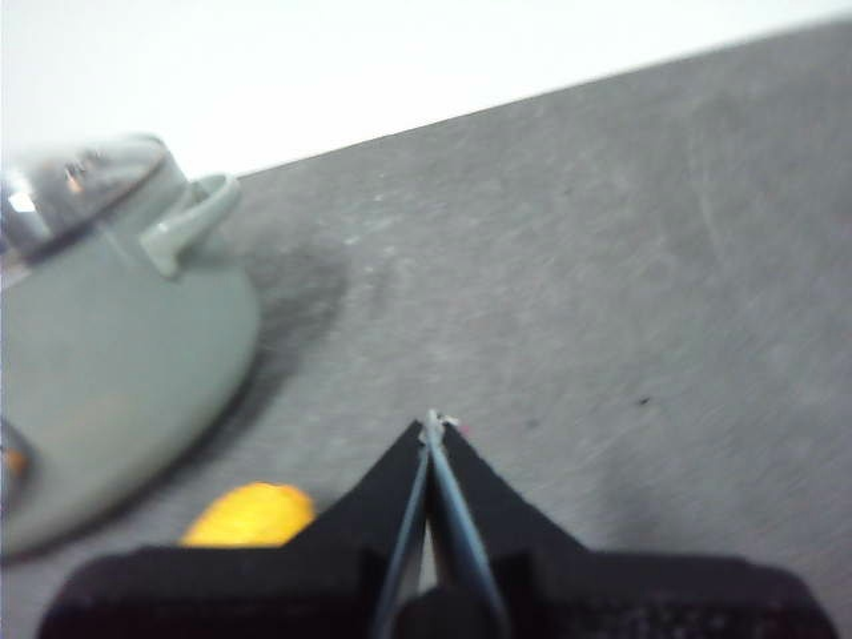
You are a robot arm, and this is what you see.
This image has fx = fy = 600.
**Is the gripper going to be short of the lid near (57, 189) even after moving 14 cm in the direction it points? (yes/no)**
yes

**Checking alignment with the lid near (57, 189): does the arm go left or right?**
left

